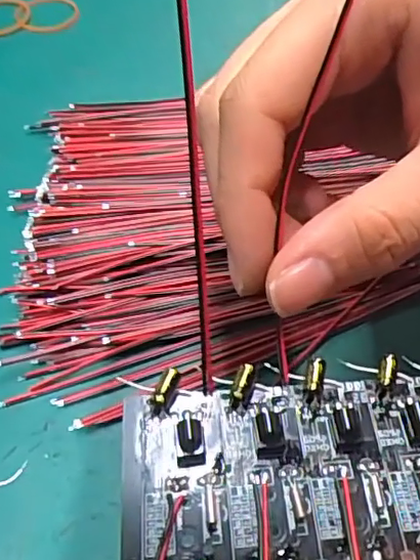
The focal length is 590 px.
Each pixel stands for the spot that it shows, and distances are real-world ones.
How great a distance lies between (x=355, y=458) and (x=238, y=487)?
24 mm

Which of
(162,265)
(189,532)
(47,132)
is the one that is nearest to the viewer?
(189,532)

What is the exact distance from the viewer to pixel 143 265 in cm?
20.5

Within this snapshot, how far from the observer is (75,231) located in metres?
0.21

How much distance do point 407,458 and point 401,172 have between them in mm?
59

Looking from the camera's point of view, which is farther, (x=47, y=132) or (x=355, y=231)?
(x=47, y=132)

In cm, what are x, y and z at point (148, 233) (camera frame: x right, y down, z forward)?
(-2.1, -1.6, 20.9)

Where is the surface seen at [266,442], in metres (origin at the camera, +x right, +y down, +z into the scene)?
(0.012, 0.033, 0.121)

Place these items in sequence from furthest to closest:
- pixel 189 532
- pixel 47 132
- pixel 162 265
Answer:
1. pixel 47 132
2. pixel 162 265
3. pixel 189 532

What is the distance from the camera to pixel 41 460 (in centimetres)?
17.9

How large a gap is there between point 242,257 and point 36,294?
0.325ft

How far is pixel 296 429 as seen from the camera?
0.12 meters

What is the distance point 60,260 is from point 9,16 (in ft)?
0.57

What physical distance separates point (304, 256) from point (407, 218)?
0.074 ft

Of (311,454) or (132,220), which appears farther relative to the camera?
(132,220)

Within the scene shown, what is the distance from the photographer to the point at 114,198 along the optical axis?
215 mm

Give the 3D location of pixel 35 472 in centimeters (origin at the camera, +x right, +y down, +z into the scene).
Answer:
(-5.0, 5.5, 17.7)

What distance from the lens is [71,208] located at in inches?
8.42

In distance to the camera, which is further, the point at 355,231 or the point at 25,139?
the point at 25,139

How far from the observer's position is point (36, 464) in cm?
17.9

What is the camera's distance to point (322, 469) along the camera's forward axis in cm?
11.8

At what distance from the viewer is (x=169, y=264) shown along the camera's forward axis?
0.672 ft
